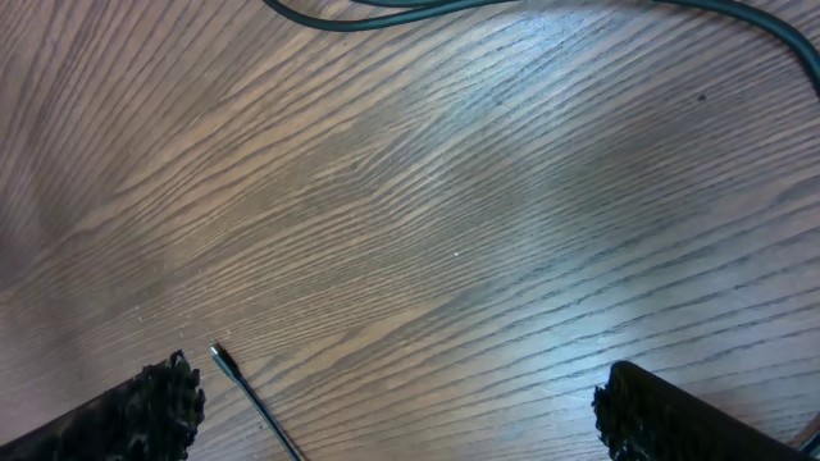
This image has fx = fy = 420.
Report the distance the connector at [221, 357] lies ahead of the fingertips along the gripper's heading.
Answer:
7.0 inches
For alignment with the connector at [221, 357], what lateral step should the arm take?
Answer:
5.7 inches to the left
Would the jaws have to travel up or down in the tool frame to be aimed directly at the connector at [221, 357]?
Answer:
down
